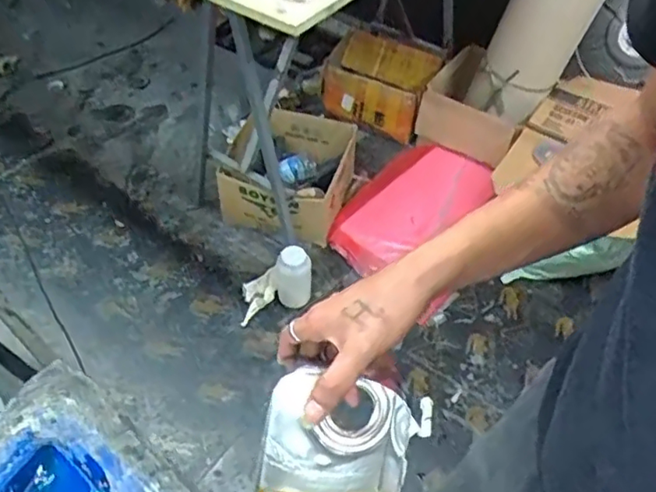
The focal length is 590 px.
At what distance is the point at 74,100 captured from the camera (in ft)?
8.362

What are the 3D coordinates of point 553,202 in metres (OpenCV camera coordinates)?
(0.168, -0.033, 0.442)

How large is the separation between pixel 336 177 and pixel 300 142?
0.235m

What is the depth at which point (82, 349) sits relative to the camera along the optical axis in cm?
158.5

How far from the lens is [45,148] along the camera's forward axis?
225.8cm

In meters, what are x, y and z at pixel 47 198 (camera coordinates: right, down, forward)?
(-0.934, -0.157, 1.971)

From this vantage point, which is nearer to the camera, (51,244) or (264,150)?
(264,150)

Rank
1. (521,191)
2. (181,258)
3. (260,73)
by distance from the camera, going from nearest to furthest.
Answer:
(521,191) → (260,73) → (181,258)

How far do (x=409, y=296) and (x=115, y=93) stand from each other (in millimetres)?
2093

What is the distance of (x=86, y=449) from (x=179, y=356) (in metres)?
0.996

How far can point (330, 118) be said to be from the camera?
2021mm

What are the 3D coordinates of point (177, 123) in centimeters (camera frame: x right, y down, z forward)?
(-52.6, -42.8, 207.0)

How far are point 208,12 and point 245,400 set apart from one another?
919 millimetres

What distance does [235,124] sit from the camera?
1.952 metres

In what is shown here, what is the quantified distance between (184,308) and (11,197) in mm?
841

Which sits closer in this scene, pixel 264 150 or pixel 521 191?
pixel 521 191

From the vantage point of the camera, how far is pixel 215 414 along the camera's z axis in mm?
1447

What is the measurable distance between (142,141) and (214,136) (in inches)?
14.53

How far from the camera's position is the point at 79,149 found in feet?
6.650

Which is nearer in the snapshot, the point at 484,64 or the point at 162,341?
the point at 162,341

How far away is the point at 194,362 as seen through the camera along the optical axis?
156.3cm

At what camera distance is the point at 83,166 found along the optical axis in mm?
1947

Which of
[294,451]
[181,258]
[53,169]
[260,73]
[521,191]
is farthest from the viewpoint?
[53,169]
